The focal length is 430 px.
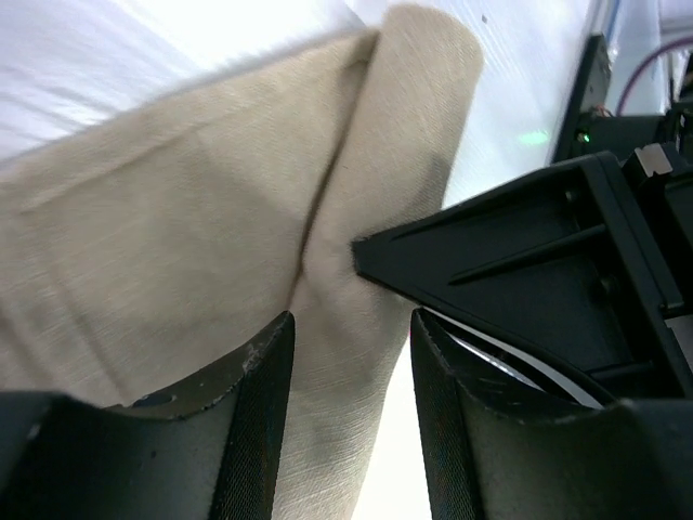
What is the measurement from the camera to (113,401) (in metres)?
0.118

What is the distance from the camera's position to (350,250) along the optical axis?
0.157 metres

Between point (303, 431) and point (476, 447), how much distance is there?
0.331 feet

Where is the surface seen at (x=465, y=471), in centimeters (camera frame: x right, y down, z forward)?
(1.9, 3.6, 7.1)

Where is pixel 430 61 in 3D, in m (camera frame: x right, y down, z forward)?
(0.029, -0.075, 0.157)

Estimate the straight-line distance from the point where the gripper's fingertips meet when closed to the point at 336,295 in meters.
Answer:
0.010

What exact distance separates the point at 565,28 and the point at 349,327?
1.053ft

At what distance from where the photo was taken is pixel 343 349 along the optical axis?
15.6 cm

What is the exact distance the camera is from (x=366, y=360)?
15.8cm

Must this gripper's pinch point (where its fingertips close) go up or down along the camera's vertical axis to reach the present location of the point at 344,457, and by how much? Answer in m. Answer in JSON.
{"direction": "down", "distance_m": 0.054}

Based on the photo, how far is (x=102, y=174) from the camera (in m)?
0.105

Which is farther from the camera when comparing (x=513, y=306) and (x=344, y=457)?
(x=344, y=457)

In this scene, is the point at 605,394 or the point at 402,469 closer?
the point at 605,394

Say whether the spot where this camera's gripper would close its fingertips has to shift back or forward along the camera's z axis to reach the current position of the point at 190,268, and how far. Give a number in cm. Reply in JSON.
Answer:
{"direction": "back", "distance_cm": 2.1}

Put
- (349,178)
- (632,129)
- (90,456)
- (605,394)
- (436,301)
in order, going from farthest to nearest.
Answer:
(632,129), (349,178), (436,301), (605,394), (90,456)

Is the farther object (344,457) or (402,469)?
(402,469)

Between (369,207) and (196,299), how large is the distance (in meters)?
0.068

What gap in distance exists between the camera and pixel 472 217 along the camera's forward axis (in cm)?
14.3

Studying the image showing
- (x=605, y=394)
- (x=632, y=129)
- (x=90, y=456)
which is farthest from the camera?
(x=632, y=129)

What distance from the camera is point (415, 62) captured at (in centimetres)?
15.7

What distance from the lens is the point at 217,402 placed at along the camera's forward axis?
0.070 meters

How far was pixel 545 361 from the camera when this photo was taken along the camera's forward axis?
0.122 m

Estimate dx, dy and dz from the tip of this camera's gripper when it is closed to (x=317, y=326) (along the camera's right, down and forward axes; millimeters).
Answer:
(-11, 6, 10)

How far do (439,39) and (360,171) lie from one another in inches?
2.26

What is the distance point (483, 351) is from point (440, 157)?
2.90 inches

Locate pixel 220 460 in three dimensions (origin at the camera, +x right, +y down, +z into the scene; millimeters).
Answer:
(-21, 32, 67)

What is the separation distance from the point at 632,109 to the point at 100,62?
602 millimetres
